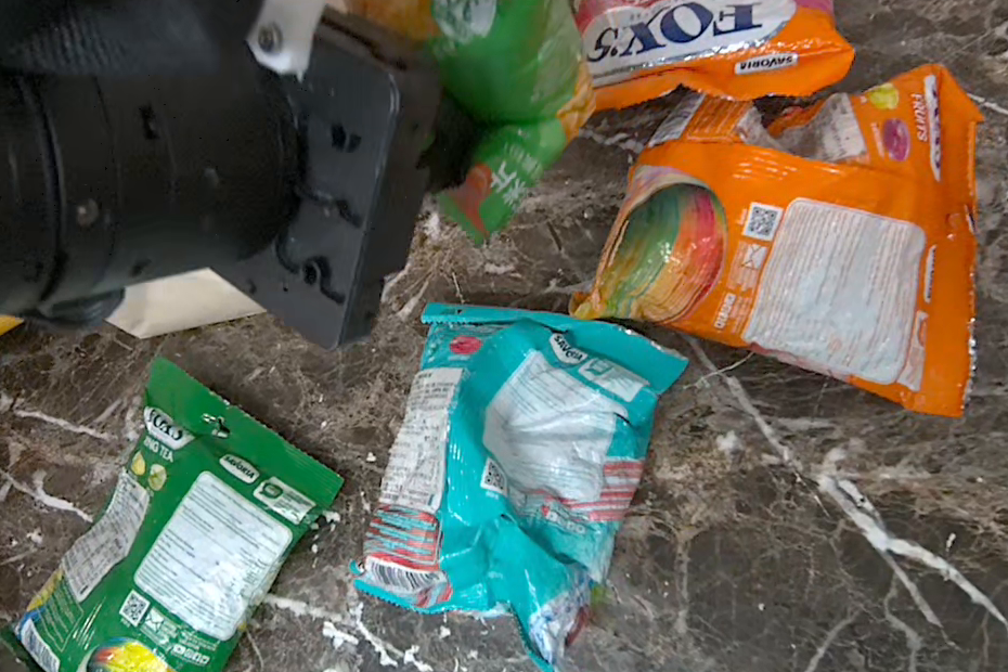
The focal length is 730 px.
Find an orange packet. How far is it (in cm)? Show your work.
Position in the image: (796, 245)
Endpoints: (640, 158), (976, 251)
Size in the image = √((976 − 640)² + (251 − 158)²) = 349 px
Actual size ≈ 13.3 cm
Distance from the camera = focal length × actual size / size in the image = 730 × 13.3 / 349 = 27.8 cm
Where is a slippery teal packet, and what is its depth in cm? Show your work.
Position in the image: (528, 416)
Endpoints: (399, 431), (623, 516)
Size in the image = √((623 − 399)² + (516 − 431)²) = 240 px
Actual size ≈ 10.2 cm
Distance from the camera = focal length × actual size / size in the image = 730 × 10.2 / 240 = 31.0 cm
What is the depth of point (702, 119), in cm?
29.6
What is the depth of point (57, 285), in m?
0.132
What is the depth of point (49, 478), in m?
0.441
